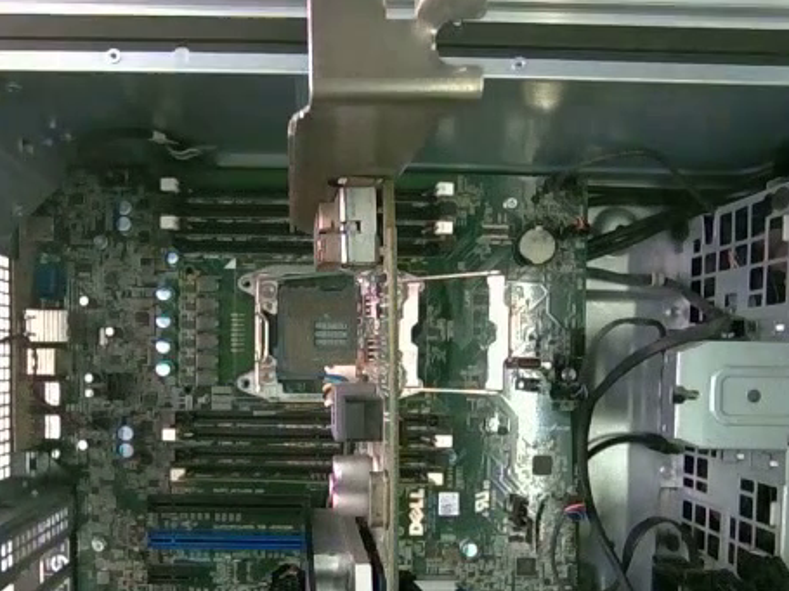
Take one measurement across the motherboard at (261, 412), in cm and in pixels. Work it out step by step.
True span ~ 29.1 cm
Edges: (43, 409), (570, 418)
Span in pixels = sqrt((570 - 43)**2 + (418 - 409)**2) = 527 px
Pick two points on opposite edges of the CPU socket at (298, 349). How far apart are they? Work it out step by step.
True span ~ 7.5 cm
Edges: (298, 266), (298, 401)
Span in pixels = 401 - 266 = 135 px
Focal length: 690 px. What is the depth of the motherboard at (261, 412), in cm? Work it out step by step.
Distance from the camera = focal length * true span / span in pixels = 690 * 29.1 / 527 = 38.1 cm
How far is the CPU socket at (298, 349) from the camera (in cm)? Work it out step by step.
Distance from the camera = focal length * true span / span in pixels = 690 * 7.5 / 135 = 38.3 cm
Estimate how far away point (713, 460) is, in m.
0.362
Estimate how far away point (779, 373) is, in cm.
30.1
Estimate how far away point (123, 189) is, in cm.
37.7
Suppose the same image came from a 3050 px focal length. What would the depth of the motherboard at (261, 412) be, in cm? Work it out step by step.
Distance from the camera = focal length * true span / span in pixels = 3050 * 29.1 / 527 = 168.4 cm
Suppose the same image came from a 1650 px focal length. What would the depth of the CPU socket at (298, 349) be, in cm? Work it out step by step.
Distance from the camera = focal length * true span / span in pixels = 1650 * 7.5 / 135 = 91.7 cm
